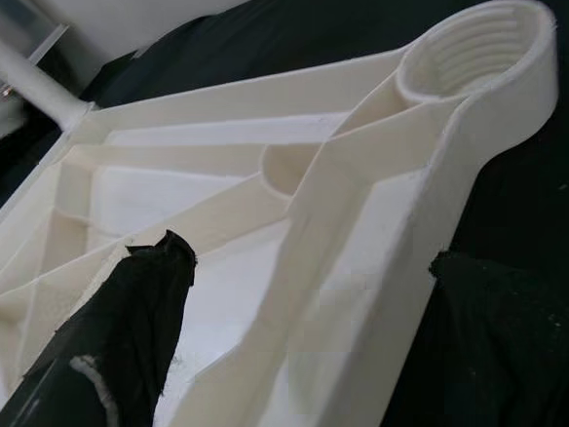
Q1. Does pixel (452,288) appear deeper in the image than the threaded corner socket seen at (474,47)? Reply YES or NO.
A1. NO

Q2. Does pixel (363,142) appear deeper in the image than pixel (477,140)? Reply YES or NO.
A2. YES

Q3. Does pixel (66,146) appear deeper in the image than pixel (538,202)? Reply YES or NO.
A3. YES

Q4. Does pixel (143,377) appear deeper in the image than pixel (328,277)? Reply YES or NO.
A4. NO

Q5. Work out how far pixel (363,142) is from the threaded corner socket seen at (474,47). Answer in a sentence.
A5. The estimated distance from the threaded corner socket seen at (474,47) to pixel (363,142) is 5.9 centimeters.

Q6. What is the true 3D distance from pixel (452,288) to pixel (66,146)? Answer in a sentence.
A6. The segment joining pixel (452,288) and pixel (66,146) has a length of 46.1 centimeters.

